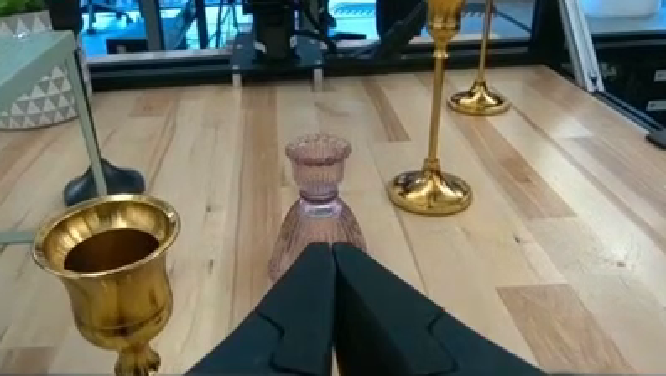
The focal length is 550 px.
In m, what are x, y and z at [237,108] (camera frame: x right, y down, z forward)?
(-0.115, -0.095, 0.641)

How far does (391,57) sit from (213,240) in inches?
17.21

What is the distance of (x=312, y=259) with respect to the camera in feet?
0.317

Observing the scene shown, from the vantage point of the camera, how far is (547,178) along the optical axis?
0.478 metres

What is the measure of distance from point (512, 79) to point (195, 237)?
19.05 inches

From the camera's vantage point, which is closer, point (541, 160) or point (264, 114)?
point (541, 160)

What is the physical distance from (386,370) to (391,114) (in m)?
0.558

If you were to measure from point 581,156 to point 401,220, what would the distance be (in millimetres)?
204

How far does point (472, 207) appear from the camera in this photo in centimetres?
44.1

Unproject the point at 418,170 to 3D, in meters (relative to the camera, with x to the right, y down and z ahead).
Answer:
(0.076, -0.016, 0.497)

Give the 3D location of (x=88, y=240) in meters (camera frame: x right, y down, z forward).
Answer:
(-0.059, 0.013, 0.127)

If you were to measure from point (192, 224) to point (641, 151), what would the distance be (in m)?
0.410

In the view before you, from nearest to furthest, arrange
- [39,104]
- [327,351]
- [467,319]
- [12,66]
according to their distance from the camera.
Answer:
[327,351], [12,66], [467,319], [39,104]

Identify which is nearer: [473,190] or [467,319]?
[467,319]

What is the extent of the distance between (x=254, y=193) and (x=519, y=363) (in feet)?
1.345

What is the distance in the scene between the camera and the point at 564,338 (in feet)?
1.036

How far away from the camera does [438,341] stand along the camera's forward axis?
0.223 ft

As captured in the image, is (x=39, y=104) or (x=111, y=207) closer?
(x=111, y=207)

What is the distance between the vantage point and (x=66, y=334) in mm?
314

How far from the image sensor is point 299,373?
0.058 m

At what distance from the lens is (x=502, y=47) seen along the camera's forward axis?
2.542 feet

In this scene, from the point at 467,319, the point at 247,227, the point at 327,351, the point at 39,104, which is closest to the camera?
the point at 327,351

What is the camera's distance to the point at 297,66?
0.712 metres
